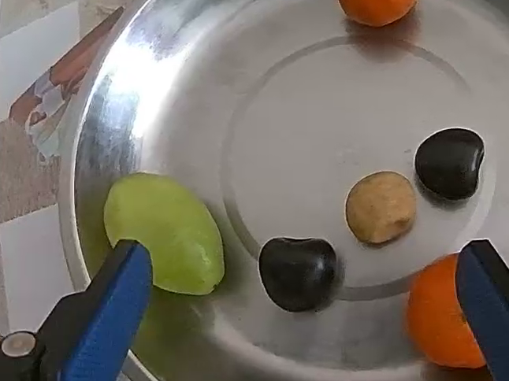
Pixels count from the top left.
Operator: The small brown fruit at 379,206 remains still. In the picture, must the steel plate at 302,84 travel down or up to get to it? Format: JSON
Robot: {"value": "down"}
Operator: To get to the small brown fruit at 379,206, must the green fruit at 166,245 move right or left in the picture? Format: JSON
Robot: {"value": "right"}
Operator: is the steel plate at 302,84 left or right of the small brown fruit at 379,206 in this picture? Format: JSON
Robot: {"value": "left"}
Operator: Can you confirm whether the small brown fruit at 379,206 is wider than 2 inches? Format: JSON
Robot: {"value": false}
Operator: Up or down: where is the steel plate at 302,84 in the image relative to the green fruit at 166,245? Format: JSON
Robot: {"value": "up"}
